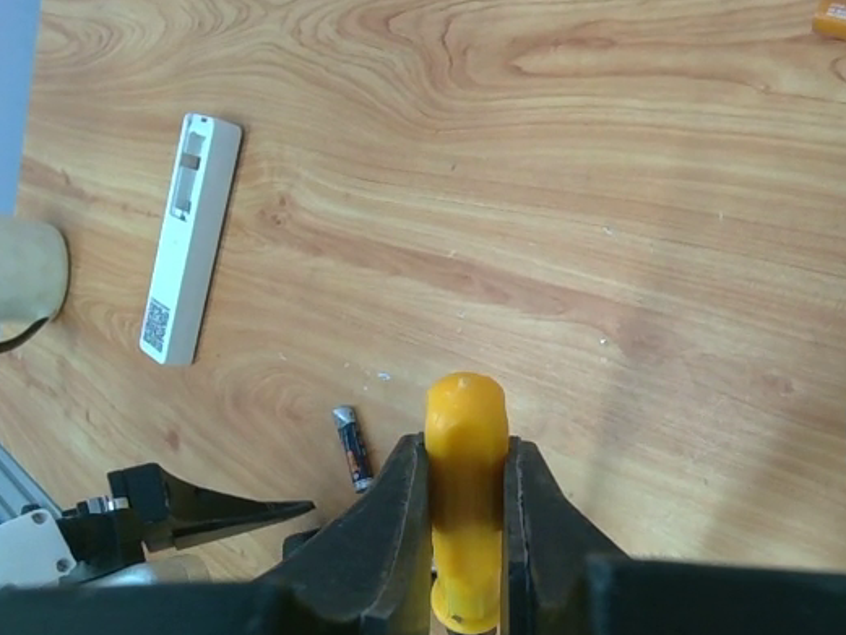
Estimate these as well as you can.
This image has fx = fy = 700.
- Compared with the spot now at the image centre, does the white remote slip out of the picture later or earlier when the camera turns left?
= later
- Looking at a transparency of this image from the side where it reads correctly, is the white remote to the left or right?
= left
